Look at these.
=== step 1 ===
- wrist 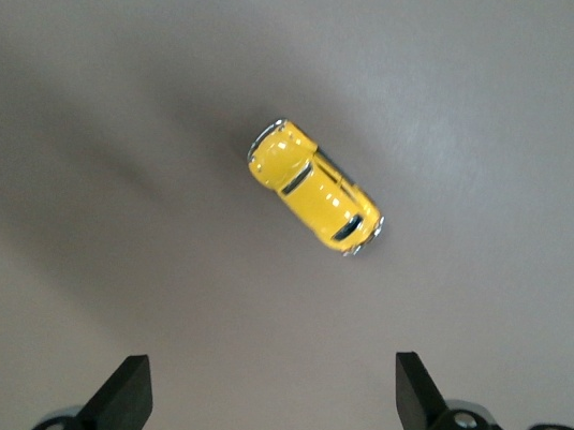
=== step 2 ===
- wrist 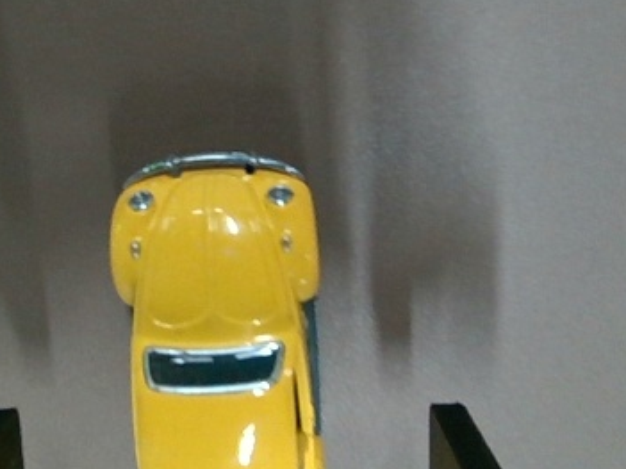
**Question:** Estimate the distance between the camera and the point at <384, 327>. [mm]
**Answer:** 179

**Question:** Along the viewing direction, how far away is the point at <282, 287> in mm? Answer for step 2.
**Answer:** 144

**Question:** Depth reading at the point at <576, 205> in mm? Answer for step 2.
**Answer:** 171

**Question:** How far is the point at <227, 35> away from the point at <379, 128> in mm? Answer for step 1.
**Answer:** 127

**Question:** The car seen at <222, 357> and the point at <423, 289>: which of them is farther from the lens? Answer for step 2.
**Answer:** point at <423, 289>

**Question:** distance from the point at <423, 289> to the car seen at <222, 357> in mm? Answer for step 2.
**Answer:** 59

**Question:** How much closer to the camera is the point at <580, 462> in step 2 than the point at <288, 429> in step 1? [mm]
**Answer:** 181

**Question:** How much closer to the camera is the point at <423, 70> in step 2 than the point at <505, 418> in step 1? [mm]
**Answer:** 182

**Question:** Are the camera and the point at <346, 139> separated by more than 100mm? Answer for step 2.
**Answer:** Yes

